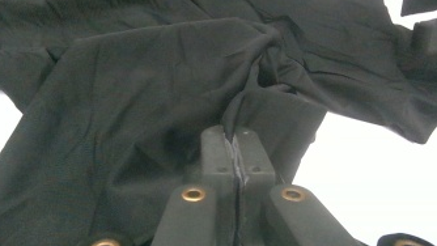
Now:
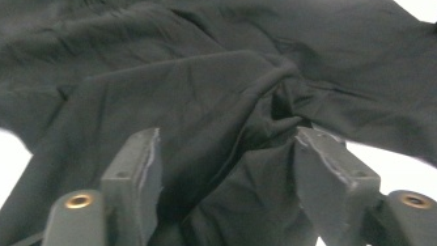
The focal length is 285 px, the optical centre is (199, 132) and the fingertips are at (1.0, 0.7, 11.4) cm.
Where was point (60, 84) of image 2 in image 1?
[49, 46]
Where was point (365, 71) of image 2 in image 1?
[342, 47]
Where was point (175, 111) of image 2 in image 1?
[166, 73]
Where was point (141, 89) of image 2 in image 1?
[132, 52]
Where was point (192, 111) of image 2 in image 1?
[182, 74]
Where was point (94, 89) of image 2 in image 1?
[86, 49]
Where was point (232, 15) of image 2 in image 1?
out of view
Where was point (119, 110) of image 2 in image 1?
[111, 71]
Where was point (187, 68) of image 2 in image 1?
[177, 33]
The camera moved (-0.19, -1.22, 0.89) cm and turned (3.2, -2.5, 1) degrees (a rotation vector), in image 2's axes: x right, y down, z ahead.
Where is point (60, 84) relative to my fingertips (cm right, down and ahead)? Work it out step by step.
In image 1: (49, 46)
Lens distortion: small
Without the rotation = (49, 46) rotated by (-3.2, 2.5, -1) degrees = (65, 67)
Shift in y = 67 - 84 = -17 px
Pixels from centre = 67 - 132 = -65 px
Depth = (focal length × move down - pixels from centre × move ahead) / shift = (285 × (-1.22) - (-65) × 0.89) / (-17) = (-347.7 - (-57.85)) / (-17) = -289.85 / (-17) = 17.1 cm
Right of the camera = (x - centre x) × depth / focal length = (60 - 199) × 17.1 / 285 = -8.3 cm
Down from the camera = (y - centre y) × depth / focal length = (84 - 132) × 17.1 / 285 = -2.9 cm
Offset = (right, down, depth) - fingertips = (-8.3, -2.9, 17.1) - (1.0, 0.7, 11.4) = (-9.3, -3.6, 5.7) cm
Between the fingers? no
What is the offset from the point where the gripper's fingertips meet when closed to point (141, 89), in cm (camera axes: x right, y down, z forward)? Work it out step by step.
In image 1: (132, 52)
Lens distortion: small
Without the rotation = (132, 52) rotated by (-3.2, 2.5, -1) degrees = (145, 71)
Shift in y = 71 - 89 = -18 px
Pixels from centre = 71 - 132 = -61 px
Depth = (focal length × move down - pixels from centre × move ahead) / shift = (285 × (-1.22) - (-61) × 0.89) / (-18) = (-347.7 - (-54.29)) / (-18) = -293.41 / (-18) = 16.3 cm
Right of the camera = (x - centre x) × depth / focal length = (141 - 199) × 16.3 / 285 = -3.3 cm
Down from the camera = (y - centre y) × depth / focal length = (89 - 132) × 16.3 / 285 = -2.5 cm
Offset = (right, down, depth) - fingertips = (-3.3, -2.5, 16.3) - (1.0, 0.7, 11.4) = (-4.3, -3.2, 4.9) cm
Between the fingers? no
